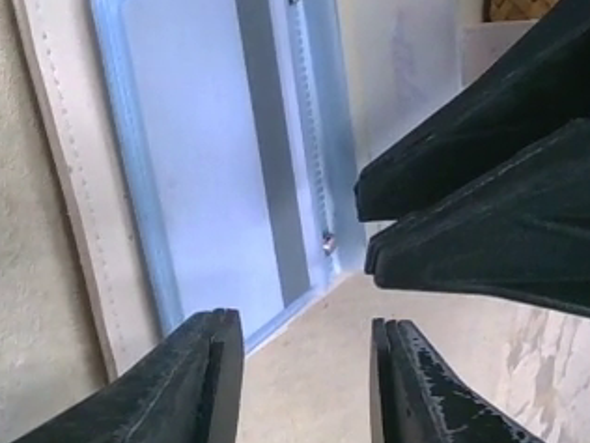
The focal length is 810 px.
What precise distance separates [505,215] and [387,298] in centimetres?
10.1

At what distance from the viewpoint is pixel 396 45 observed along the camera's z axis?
9.44 inches

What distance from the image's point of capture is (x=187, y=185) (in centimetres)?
18.2

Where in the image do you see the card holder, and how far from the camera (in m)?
(73, 176), 0.165 m

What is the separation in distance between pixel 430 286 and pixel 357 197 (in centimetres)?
3.3

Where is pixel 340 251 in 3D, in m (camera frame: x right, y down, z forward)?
(0.014, 0.008, 0.233)

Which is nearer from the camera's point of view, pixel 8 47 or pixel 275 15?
pixel 8 47

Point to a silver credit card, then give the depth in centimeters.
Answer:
(196, 150), 18.2 centimeters

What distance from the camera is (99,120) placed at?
167mm

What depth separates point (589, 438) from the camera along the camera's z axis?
1.555 feet

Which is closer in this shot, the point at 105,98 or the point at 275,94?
the point at 105,98

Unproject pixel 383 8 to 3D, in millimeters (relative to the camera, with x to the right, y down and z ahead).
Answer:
(26, -62, 232)

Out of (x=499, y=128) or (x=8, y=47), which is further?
(x=499, y=128)

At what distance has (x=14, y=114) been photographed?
0.159 m

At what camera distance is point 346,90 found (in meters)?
0.224

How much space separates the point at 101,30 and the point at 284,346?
0.110m

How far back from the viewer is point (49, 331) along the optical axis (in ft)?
0.561

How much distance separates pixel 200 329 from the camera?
130 millimetres

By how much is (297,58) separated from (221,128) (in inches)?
1.29
